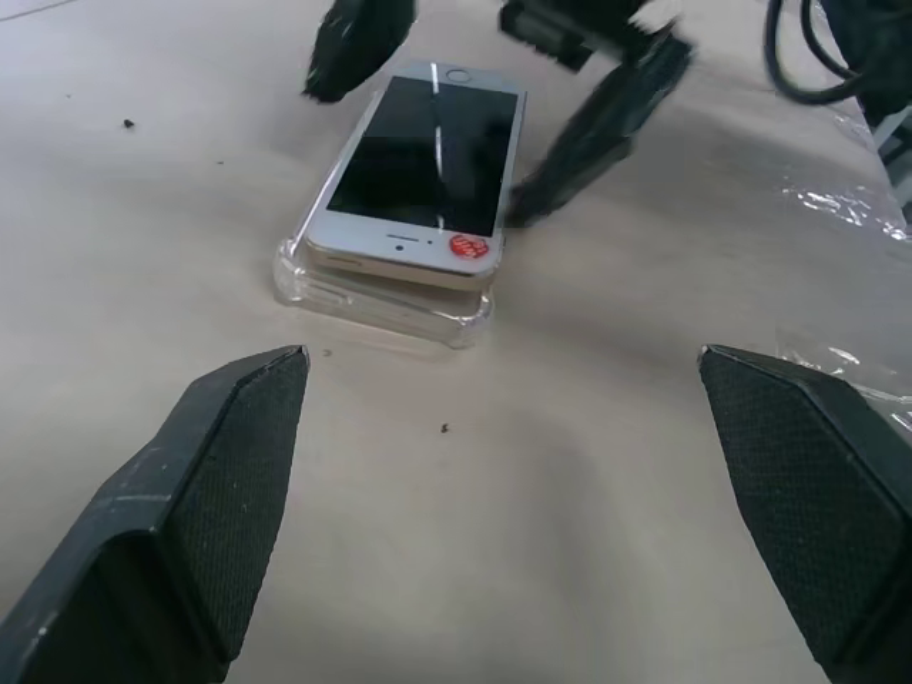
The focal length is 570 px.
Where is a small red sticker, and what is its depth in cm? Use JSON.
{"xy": [463, 245], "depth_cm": 15.6}
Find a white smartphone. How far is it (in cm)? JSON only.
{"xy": [409, 207], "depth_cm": 16.5}
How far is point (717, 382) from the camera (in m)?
0.10
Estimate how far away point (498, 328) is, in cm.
16.0
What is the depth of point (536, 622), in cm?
10.8
